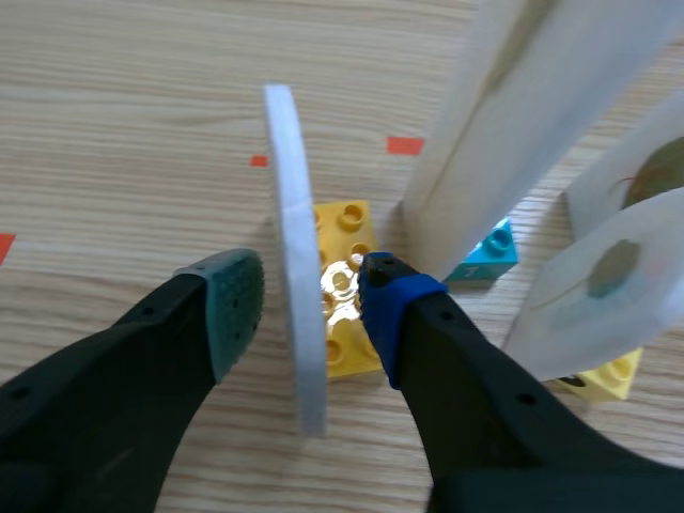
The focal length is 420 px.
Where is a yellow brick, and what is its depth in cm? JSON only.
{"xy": [343, 221], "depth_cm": 16.7}
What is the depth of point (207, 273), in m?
0.10
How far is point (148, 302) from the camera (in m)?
0.08
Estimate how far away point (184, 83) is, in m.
0.20
